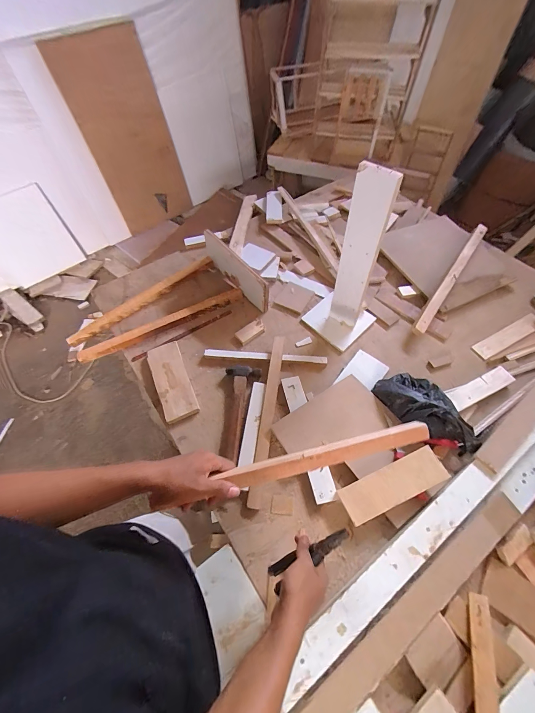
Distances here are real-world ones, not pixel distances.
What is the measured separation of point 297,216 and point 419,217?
47.4cm

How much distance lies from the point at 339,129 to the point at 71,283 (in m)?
1.896

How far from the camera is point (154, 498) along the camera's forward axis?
1.481 feet

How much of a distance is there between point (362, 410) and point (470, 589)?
35.5 centimetres

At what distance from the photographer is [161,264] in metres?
1.038

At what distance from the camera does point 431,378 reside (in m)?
0.779

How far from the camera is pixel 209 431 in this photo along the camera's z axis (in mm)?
717

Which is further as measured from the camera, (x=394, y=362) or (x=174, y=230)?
(x=174, y=230)

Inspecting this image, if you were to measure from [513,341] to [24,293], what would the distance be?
8.205 ft

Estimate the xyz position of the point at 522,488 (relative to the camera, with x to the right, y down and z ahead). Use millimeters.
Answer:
(518, 269, 608)

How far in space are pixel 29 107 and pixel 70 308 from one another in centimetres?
108.1

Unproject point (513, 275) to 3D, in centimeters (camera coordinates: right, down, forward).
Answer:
(78.6, -25.9, 95.6)

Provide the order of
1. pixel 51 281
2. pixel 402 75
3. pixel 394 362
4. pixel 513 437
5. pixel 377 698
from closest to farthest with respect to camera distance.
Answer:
1. pixel 377 698
2. pixel 513 437
3. pixel 394 362
4. pixel 402 75
5. pixel 51 281

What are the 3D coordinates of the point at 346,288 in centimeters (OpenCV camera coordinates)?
(20.1, -17.2, 75.9)

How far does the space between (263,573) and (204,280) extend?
78.8cm

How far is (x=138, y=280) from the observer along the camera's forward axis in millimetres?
991

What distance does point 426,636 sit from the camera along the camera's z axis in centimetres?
49.0

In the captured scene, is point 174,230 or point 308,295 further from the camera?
point 174,230

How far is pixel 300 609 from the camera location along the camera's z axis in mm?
399

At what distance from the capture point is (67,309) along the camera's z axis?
1920mm

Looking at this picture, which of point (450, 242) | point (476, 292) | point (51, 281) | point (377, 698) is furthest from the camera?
point (51, 281)

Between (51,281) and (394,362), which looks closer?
(394,362)

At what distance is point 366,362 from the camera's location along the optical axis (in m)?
0.793
